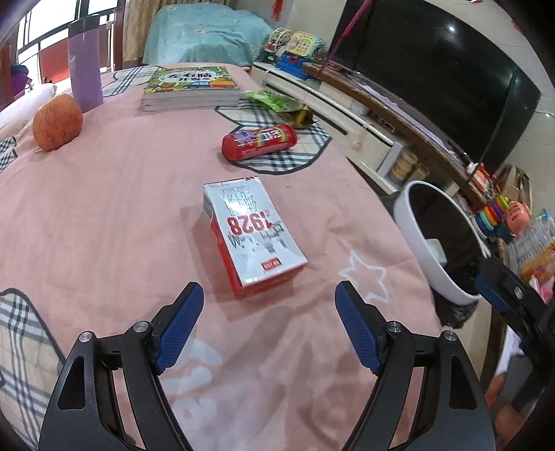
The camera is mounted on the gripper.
<question>I need to know if pixel (208, 203) is closer than 20 cm to the camera.
1. Yes 2. No</question>
<answer>1</answer>
<question>What is the distance between the camera and pixel (244, 133)?
1. 5.7 cm 2. 8.9 cm 3. 13.8 cm 4. 21.5 cm</question>
<answer>4</answer>
<question>Camera distance of pixel (258, 60)?
1. 67.8 cm 2. 127.1 cm</question>
<answer>2</answer>
<question>Along the viewing direction, how far away is pixel (335, 140)?
1. 109.7 cm 2. 59.8 cm</question>
<answer>1</answer>
<question>Let me know the depth of pixel (107, 149).
1. 19.7 cm 2. 30.4 cm</question>
<answer>1</answer>
<question>How far back from the lens is pixel (144, 78)?
1. 34.0 cm 2. 19.6 cm</question>
<answer>1</answer>
<question>Give the depth of pixel (349, 156) relative to the camera.
1. 108.2 cm 2. 10.8 cm 3. 23.4 cm 4. 50.3 cm</question>
<answer>1</answer>
<question>Calculate the distance from pixel (258, 60) to pixel (144, 78).
1. 133.7 cm 2. 39.4 cm 3. 72.6 cm 4. 21.4 cm</question>
<answer>1</answer>
